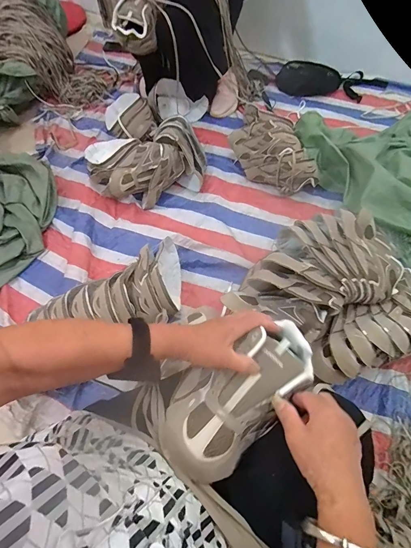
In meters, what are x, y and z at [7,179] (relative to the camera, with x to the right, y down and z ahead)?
(-0.695, -0.330, 1.086)

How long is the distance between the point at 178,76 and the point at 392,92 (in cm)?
96.7

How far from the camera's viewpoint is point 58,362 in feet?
1.058

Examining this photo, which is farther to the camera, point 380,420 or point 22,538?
point 380,420

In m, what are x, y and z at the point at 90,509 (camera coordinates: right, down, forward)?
(-0.083, 0.171, 0.226)

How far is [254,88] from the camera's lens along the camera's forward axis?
4.595ft

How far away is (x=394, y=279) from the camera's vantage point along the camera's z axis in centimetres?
70.8

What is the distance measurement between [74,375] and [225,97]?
1.343m

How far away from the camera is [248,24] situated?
1534 mm

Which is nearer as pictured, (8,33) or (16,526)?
(16,526)

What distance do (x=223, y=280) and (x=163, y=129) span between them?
23.63 inches

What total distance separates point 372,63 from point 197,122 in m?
0.847

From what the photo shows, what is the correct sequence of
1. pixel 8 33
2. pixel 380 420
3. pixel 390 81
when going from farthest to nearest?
pixel 390 81 → pixel 8 33 → pixel 380 420

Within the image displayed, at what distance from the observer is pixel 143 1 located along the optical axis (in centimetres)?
97.4

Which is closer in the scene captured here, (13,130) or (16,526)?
(16,526)

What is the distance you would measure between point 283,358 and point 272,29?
173.0 cm

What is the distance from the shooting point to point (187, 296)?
0.914 m

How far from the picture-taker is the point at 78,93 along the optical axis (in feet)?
4.560

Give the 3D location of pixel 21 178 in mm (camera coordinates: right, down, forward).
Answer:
(-630, -327, 1063)

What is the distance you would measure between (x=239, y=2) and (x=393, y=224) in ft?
3.397

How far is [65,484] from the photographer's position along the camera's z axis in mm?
223

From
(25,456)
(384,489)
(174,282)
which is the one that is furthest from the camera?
(174,282)

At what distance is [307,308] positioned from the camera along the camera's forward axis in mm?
690
